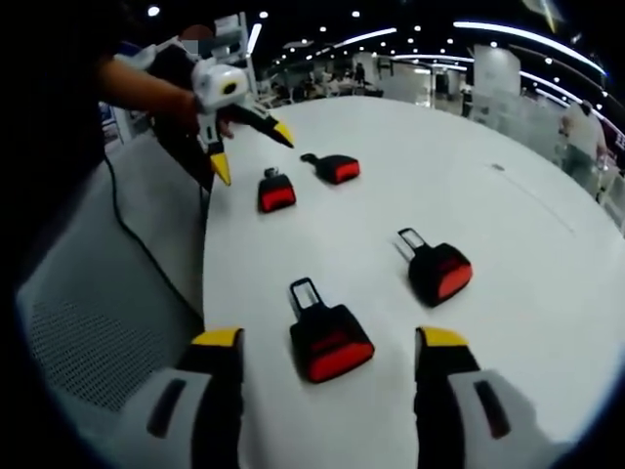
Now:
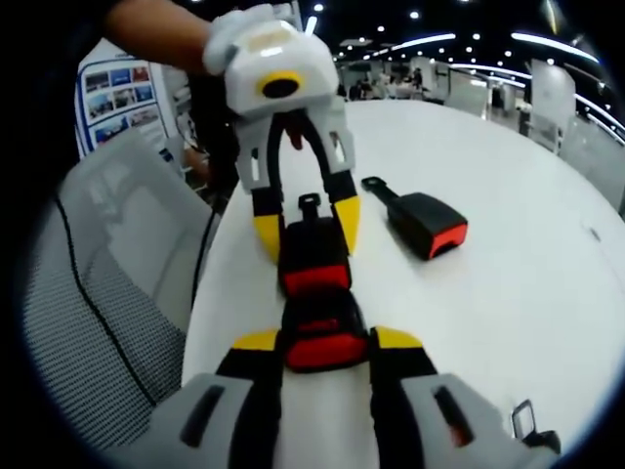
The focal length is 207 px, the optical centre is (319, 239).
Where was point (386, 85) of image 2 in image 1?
[328, 83]
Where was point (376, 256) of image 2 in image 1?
[309, 187]
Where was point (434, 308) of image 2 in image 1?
[341, 201]
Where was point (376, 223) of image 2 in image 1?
[309, 175]
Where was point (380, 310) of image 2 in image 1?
[312, 206]
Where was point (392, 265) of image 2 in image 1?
[317, 189]
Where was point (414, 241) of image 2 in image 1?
[329, 176]
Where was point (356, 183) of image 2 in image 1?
[297, 159]
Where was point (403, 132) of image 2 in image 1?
[334, 124]
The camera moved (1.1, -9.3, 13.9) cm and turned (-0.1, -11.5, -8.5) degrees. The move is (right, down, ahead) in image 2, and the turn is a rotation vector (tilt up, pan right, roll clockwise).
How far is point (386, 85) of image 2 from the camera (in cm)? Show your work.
In image 1: (328, 83)
Lens distortion: too large to triangulate
Depth ≈ 392.1 cm
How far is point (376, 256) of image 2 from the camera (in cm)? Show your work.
In image 1: (309, 187)
Lens distortion: small
Without the rotation = (309, 187) rotated by (0.1, 11.5, 8.5) degrees = (359, 188)
Shift in y = 188 − 256 = -68 px
Pixels from centre = 188 − 239 = -51 px
Depth = (focal length × move down − pixels from centre × move ahead) / shift = (207 × (-9.3) − (-51) × 13.9) / (-68) = (-1925.1 − (-708.9)) / (-68) = -1216.2 / (-68) = 17.9 cm
